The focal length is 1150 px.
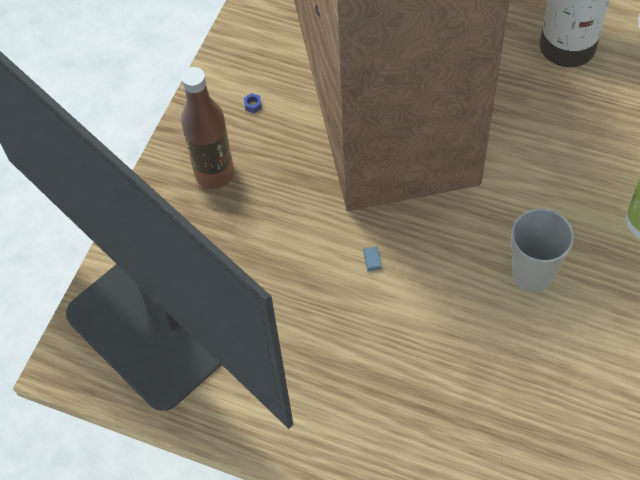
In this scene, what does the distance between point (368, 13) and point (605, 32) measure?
647 mm

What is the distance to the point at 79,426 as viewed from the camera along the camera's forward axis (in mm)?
2481

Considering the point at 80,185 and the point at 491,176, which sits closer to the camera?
the point at 80,185

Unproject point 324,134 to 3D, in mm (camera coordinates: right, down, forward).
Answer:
(7, -159, 1733)

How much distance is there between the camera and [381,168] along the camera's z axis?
5.196ft

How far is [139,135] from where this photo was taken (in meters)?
2.852

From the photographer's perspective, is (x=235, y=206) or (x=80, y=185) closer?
(x=80, y=185)

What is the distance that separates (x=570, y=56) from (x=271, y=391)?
77.1 centimetres

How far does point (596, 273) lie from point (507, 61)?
386 millimetres

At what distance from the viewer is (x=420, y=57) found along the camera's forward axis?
54.63 inches

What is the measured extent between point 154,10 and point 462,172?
1636mm

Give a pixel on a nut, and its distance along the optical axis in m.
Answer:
(252,99), 1.764 m

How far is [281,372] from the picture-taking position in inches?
48.45

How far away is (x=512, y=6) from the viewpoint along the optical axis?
184.0cm

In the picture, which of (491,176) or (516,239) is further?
(491,176)

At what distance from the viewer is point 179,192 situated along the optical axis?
169.2cm

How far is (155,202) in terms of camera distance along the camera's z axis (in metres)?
1.138

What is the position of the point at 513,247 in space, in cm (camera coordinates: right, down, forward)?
(25.5, 1.0, 151.4)

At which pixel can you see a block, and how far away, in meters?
(372, 259), 1.612 meters
